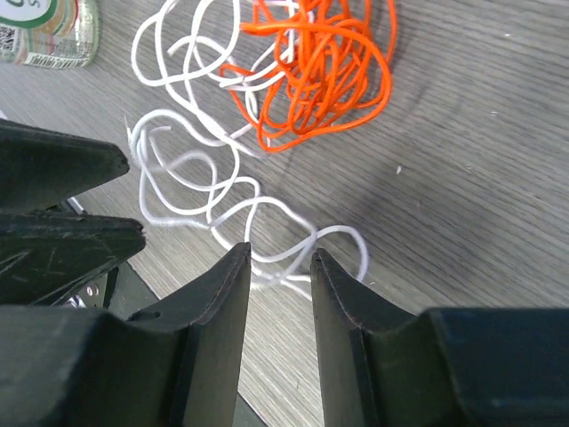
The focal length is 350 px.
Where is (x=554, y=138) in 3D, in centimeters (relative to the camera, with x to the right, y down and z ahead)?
(8.1, -2.3, 10.4)

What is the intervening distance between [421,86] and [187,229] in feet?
0.53

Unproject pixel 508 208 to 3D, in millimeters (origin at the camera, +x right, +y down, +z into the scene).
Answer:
(74, -1, 114)

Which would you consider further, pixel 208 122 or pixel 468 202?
pixel 208 122

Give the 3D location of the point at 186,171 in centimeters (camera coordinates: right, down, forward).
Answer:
(-6.2, -2.6, 21.6)

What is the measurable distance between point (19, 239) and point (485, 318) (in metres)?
0.12

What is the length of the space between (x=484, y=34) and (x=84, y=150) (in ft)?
0.54

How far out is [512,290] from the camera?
11.7cm

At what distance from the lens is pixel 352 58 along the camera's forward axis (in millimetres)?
129

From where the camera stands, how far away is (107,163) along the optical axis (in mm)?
167

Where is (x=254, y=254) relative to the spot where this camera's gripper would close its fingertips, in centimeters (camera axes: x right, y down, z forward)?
(-1.4, 0.5, 4.0)

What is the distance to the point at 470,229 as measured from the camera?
4.82 inches

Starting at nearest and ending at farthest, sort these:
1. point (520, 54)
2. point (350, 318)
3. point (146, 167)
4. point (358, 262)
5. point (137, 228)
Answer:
point (350, 318)
point (520, 54)
point (137, 228)
point (358, 262)
point (146, 167)

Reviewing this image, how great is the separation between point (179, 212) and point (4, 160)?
9.8cm

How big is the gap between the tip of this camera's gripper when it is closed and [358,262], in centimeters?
3.5

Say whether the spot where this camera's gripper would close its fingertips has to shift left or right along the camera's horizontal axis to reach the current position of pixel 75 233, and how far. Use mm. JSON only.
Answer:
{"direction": "left", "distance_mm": 68}

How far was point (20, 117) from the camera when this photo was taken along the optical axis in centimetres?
37.8

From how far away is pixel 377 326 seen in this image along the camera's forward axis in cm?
6.8

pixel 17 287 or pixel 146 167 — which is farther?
pixel 146 167

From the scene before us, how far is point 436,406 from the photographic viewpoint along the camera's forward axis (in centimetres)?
3.6

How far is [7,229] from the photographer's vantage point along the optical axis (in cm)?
10.3

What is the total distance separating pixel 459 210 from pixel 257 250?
103 millimetres

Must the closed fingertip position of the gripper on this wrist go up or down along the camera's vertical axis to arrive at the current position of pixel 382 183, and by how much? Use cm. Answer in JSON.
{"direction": "up", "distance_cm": 3.0}

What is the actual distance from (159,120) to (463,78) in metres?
0.18

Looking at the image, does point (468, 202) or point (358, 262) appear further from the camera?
point (358, 262)

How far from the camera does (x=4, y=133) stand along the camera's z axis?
0.14 m

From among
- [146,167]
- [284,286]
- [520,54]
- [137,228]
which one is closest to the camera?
[520,54]
